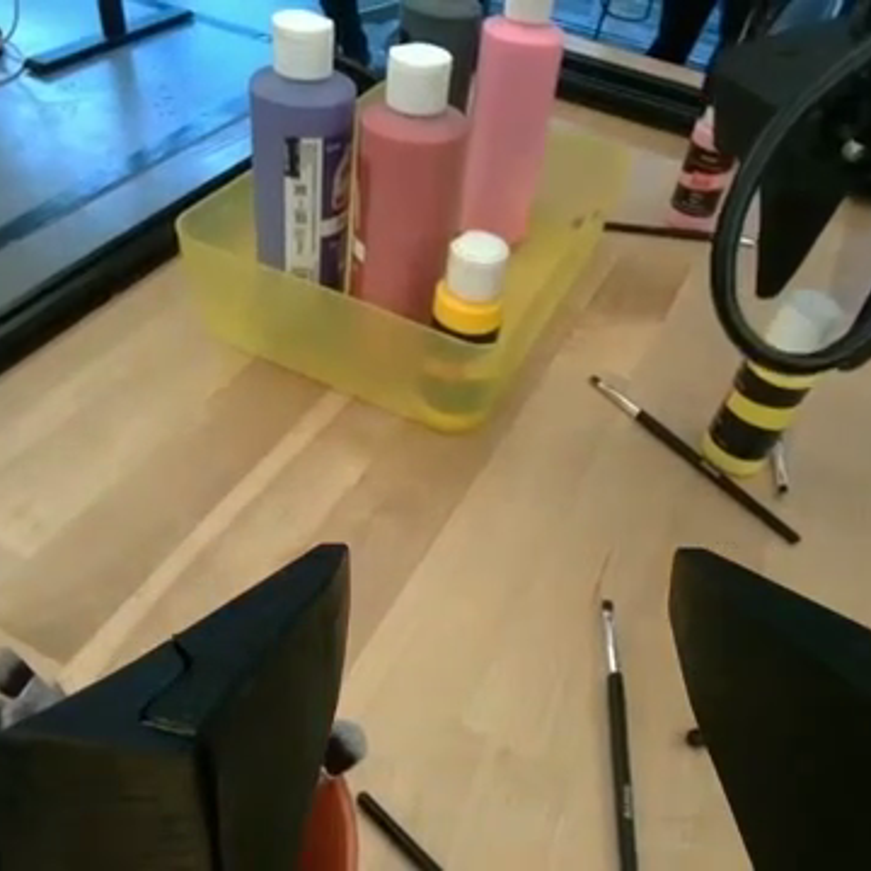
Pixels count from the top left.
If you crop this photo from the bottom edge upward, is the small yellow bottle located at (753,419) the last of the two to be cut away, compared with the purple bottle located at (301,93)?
no

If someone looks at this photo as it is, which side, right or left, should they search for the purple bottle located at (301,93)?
left

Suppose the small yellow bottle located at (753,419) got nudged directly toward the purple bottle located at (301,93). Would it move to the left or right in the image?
left

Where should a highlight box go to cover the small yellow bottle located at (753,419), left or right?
right

